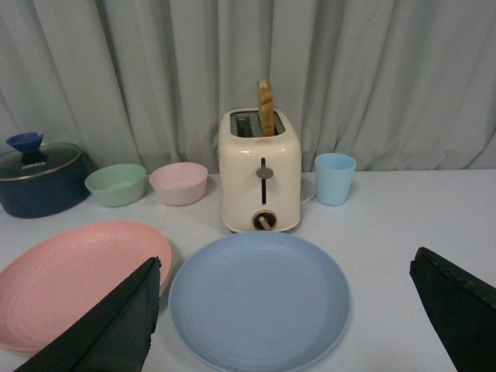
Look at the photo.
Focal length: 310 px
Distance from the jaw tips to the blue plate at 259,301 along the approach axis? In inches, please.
7.8 inches
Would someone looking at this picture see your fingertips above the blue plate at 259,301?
yes
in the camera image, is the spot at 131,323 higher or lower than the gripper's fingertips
lower
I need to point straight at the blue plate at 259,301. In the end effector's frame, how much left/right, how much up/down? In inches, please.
0.2 inches to the right and 10.1 inches down
